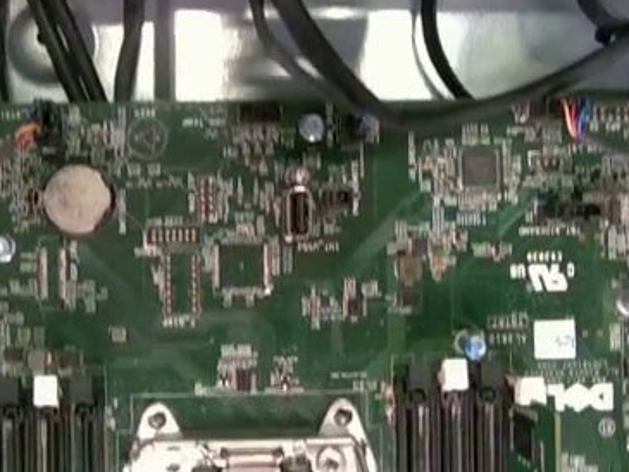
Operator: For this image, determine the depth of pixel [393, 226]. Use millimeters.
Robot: about 214 millimeters
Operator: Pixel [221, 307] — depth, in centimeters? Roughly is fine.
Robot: about 21 centimeters
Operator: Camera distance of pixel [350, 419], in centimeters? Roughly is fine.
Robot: about 21 centimeters
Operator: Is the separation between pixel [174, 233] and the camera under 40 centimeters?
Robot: yes
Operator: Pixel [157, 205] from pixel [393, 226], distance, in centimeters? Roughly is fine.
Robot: about 7 centimeters
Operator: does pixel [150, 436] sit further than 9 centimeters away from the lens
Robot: yes
